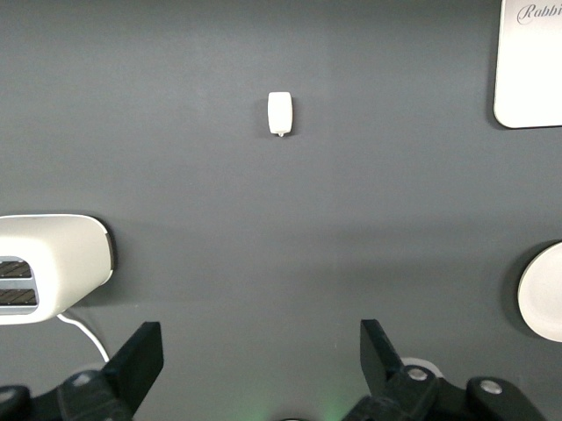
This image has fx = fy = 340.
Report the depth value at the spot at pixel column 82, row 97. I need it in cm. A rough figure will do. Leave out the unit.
57
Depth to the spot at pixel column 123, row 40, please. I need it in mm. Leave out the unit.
551
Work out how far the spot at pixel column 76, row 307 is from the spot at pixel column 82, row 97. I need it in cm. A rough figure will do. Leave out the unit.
39
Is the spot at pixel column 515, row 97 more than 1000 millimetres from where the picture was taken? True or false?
False
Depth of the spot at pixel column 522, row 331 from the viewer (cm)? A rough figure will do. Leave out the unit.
64
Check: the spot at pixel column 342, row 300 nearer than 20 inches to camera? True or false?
False
